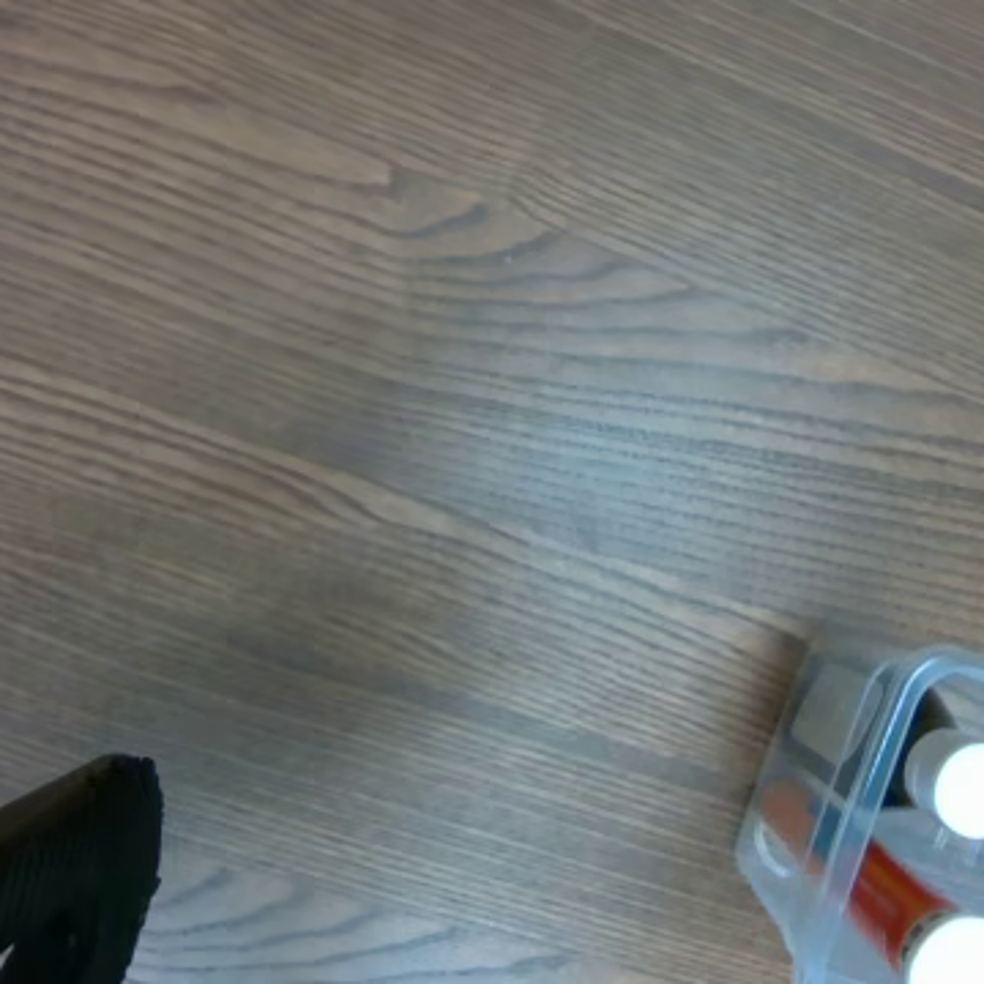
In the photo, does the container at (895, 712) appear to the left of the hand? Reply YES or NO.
NO
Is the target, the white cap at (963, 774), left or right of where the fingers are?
Right
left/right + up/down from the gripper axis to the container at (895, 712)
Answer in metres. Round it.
Right 0.11 m, down 0.12 m
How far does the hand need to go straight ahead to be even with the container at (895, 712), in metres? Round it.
0.16 m
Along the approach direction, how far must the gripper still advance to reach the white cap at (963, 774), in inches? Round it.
5 in
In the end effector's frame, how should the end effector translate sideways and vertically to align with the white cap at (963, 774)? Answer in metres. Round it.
Right 0.12 m, down 0.13 m
